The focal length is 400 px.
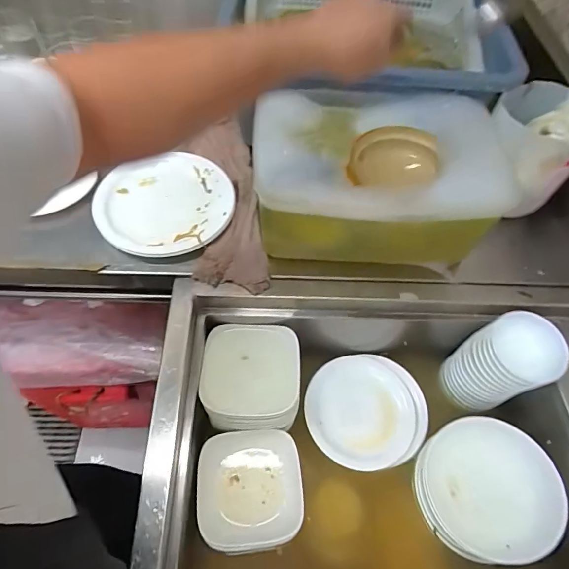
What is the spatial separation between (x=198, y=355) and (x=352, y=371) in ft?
0.929

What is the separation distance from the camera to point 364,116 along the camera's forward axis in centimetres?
65.6

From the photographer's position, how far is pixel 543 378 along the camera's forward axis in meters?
0.558

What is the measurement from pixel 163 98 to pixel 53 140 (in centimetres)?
11.3

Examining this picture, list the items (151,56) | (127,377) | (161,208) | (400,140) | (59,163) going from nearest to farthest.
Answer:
(59,163)
(151,56)
(400,140)
(161,208)
(127,377)

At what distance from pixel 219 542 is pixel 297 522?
0.108 metres

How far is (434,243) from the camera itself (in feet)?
2.031

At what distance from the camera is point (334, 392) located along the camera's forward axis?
0.701 meters

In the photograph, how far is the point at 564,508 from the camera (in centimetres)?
53.7

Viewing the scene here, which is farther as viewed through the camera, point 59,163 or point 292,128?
point 292,128

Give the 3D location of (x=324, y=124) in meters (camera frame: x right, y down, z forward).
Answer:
(0.065, -0.258, 0.636)

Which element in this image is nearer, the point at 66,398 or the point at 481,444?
the point at 481,444

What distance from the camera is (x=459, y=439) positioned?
0.639 metres

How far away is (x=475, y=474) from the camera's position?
61.3cm

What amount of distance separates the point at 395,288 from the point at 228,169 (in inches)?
15.38

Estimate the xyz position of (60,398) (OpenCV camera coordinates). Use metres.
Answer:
(-0.501, 0.254, 0.885)

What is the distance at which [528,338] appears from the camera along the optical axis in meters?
0.572

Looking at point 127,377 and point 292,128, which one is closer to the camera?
point 292,128

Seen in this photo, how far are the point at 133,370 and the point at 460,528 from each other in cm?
66.4

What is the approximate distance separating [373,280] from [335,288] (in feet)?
0.209

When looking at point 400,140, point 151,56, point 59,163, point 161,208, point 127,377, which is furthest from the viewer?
point 127,377

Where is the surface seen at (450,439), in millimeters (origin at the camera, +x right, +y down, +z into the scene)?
(271, 253, 645)

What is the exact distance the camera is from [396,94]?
25.09 inches
